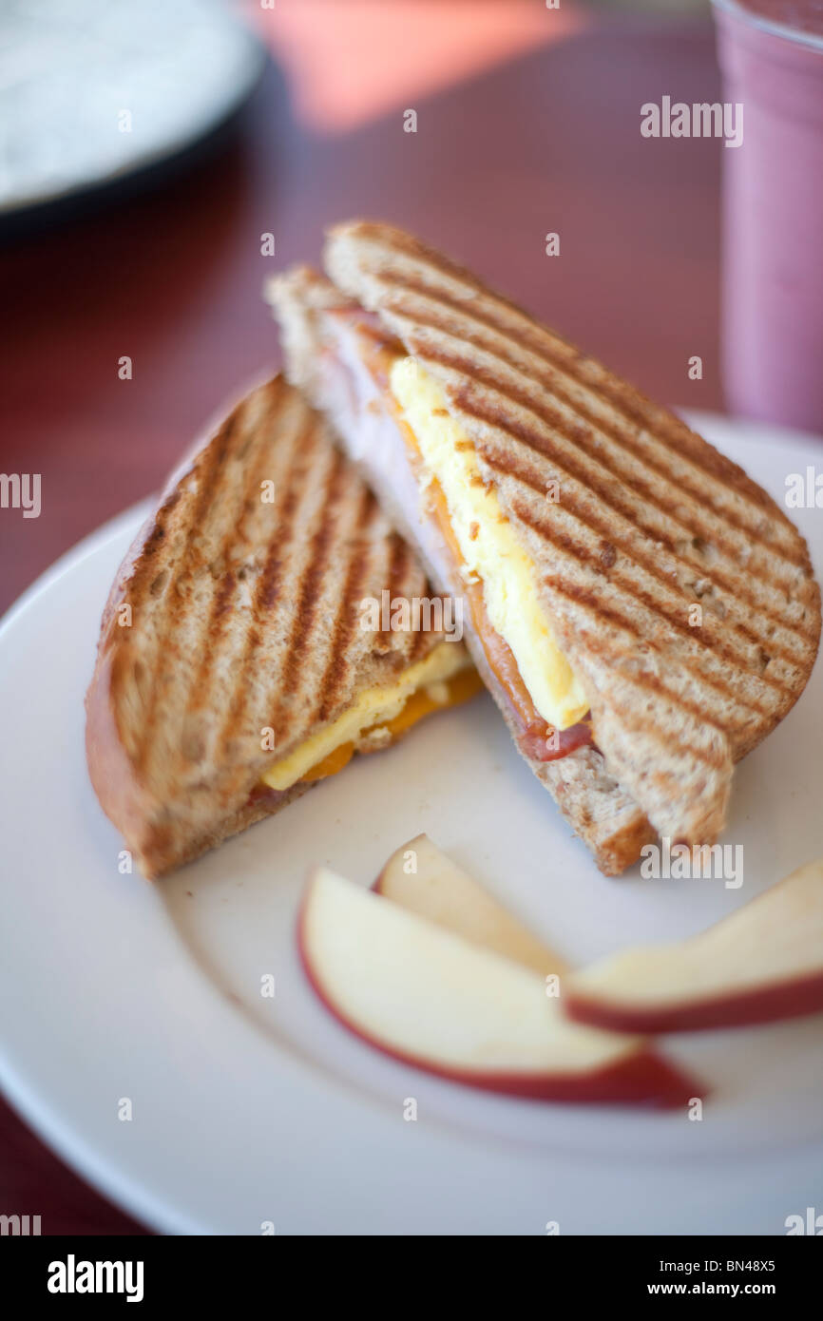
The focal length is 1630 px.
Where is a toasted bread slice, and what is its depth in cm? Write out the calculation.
Position in the image: (405, 505)
Endpoints: (277, 277), (626, 864)
Apparent size = sqrt((626 - 277)^2 + (864 - 277)^2) = 683 px
True size: about 14.4 cm
Depth = focal length * true size / apparent size = 1630 * 14.4 / 683 = 34.4 cm
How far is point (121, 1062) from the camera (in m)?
0.254
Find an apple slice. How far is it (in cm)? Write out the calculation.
Position in the image: (461, 1005)
Endpoints: (298, 925), (683, 1103)
Apparent size = sqrt((683 - 298)^2 + (1103 - 925)^2) = 424 px
True size: about 6.8 cm
Depth = focal length * true size / apparent size = 1630 * 6.8 / 424 = 26.1 cm
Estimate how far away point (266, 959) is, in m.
0.276
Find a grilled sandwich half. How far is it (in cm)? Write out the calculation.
Position in the image: (257, 636)
Endpoints: (153, 873), (335, 449)
Apparent size = sqrt((335 - 153)^2 + (873 - 449)^2) = 461 px
True size: about 8.7 cm
Depth = focal length * true size / apparent size = 1630 * 8.7 / 461 = 30.8 cm
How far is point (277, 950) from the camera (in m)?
0.277
